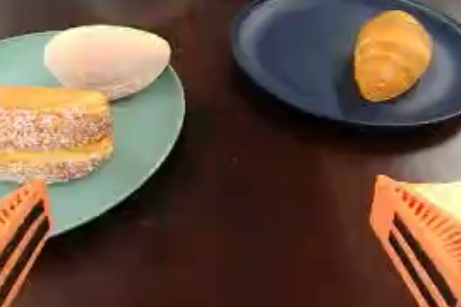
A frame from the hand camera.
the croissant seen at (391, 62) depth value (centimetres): 36
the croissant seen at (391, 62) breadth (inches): 3
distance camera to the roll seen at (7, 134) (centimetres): 27
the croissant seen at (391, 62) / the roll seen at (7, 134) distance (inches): 12
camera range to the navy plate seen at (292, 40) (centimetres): 44
